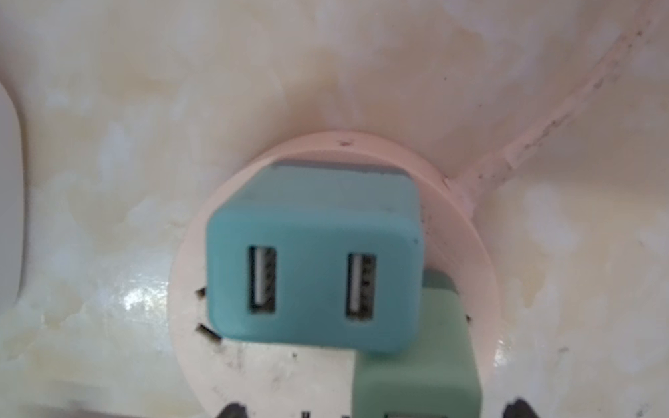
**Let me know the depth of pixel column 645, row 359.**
15.8 cm.

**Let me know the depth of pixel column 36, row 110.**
16.1 cm.

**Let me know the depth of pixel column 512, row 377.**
16.7 cm.

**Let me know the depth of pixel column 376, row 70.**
14.3 cm.

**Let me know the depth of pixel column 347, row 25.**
14.0 cm.

